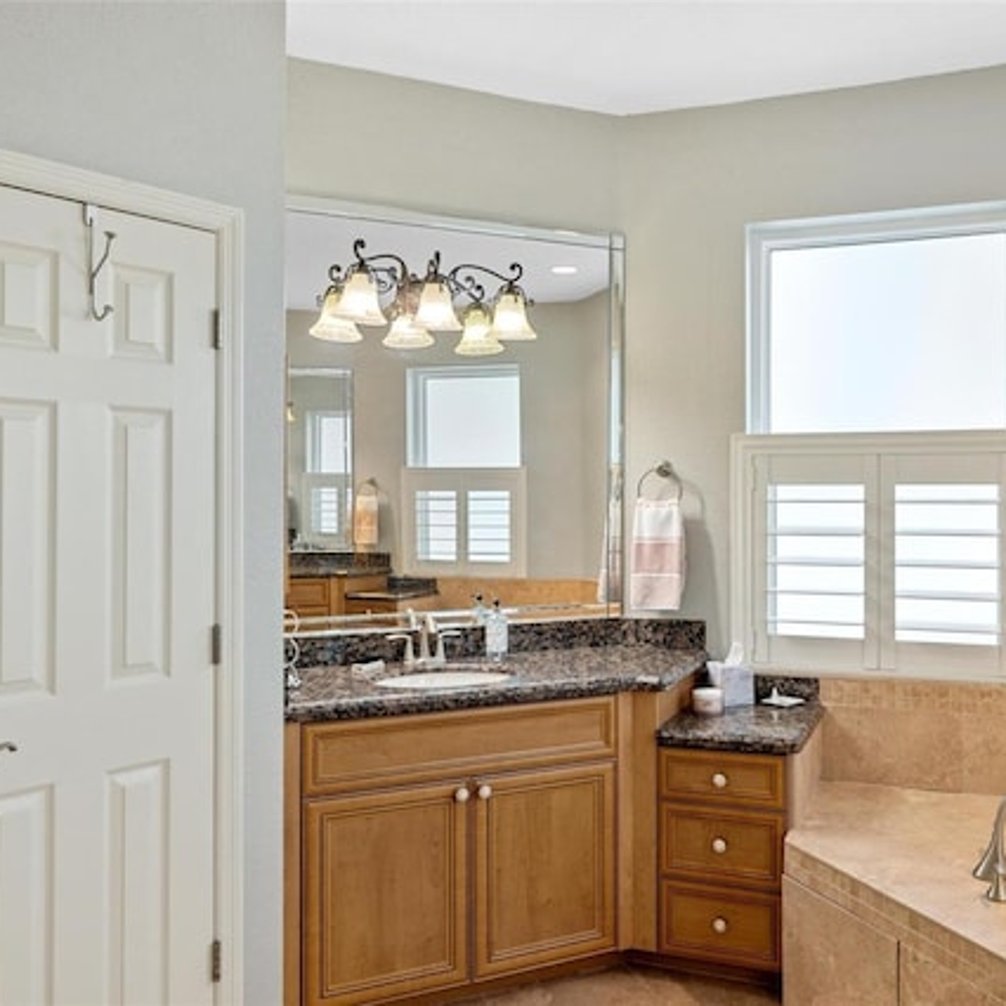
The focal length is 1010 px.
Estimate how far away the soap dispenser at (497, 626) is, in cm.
326.0
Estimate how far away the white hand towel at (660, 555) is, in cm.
338.7
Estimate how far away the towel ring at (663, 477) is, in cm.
345.9
